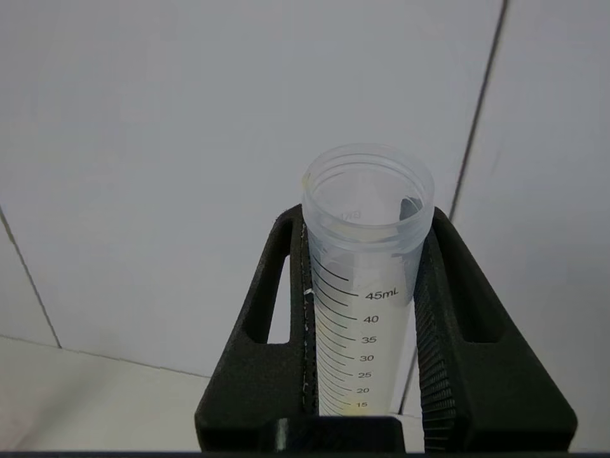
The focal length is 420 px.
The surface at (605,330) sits 319 mm from the camera.
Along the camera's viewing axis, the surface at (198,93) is 296 mm out.
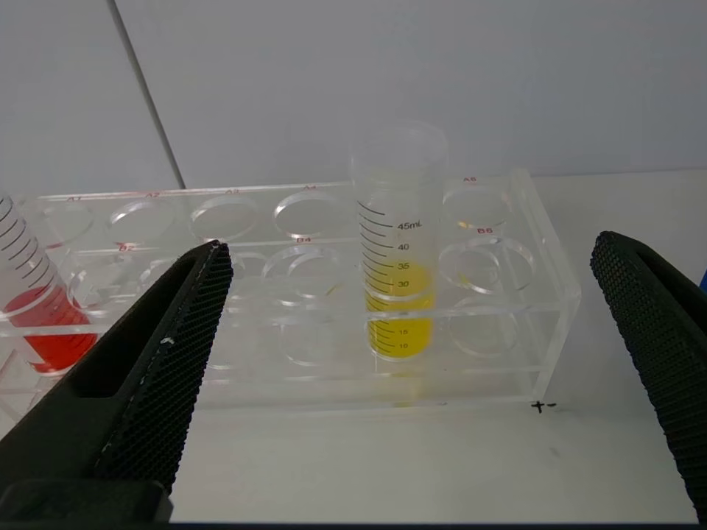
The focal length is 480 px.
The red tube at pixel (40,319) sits 190 mm from the camera.
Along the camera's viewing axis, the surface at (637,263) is 103 mm out.
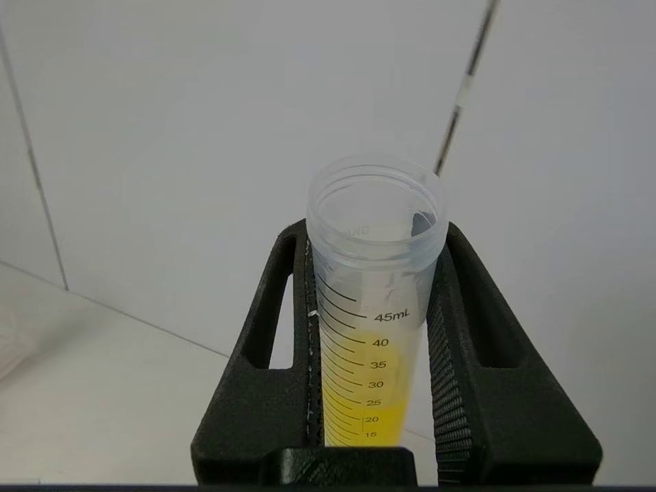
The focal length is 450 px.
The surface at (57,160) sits 455 mm from the camera.
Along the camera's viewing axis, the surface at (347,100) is 319 mm out.
